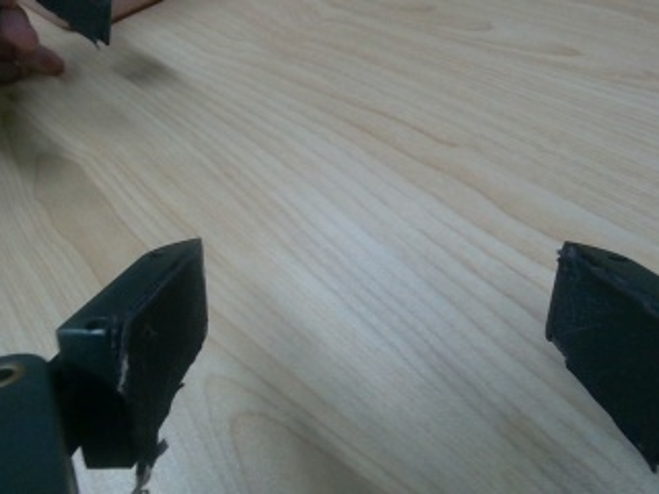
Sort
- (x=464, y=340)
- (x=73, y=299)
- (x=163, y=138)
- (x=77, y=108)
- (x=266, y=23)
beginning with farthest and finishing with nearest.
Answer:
1. (x=266, y=23)
2. (x=77, y=108)
3. (x=163, y=138)
4. (x=73, y=299)
5. (x=464, y=340)

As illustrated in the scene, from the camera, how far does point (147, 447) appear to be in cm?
7.0

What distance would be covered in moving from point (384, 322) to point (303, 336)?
0.083 feet

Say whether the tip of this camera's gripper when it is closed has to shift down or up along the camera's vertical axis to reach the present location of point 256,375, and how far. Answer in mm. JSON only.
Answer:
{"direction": "down", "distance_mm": 31}

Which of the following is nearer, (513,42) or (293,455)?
(293,455)

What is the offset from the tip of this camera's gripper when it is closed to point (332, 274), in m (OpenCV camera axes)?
(-0.009, 0.003, 0.040)

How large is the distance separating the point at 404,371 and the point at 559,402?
0.134 ft

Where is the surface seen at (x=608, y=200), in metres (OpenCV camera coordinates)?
(0.100, -0.017, 0.158)

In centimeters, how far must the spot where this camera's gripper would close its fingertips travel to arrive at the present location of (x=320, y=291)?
3.9

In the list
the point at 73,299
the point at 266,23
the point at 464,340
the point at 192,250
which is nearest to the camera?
the point at 192,250

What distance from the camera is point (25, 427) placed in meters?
0.05

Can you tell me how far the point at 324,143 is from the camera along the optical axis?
19.8cm

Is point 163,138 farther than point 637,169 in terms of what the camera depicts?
Yes

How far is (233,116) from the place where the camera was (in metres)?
0.22

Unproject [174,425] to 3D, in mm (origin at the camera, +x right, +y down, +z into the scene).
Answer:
(-43, 50, 125)

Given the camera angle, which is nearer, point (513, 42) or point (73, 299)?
point (73, 299)

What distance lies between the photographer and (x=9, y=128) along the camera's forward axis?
0.778ft

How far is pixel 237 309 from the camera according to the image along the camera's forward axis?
0.484 ft

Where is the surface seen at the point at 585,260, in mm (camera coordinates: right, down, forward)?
(48, 3, 83)

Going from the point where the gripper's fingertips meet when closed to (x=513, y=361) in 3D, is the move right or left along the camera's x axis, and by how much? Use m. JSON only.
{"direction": "right", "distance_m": 0.042}

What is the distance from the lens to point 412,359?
12.9 centimetres

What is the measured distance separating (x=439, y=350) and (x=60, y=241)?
15.0 centimetres

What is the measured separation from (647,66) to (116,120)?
26.0 centimetres

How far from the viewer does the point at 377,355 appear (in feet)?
0.43

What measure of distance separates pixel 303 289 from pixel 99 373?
0.295 feet

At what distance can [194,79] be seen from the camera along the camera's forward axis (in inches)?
9.78
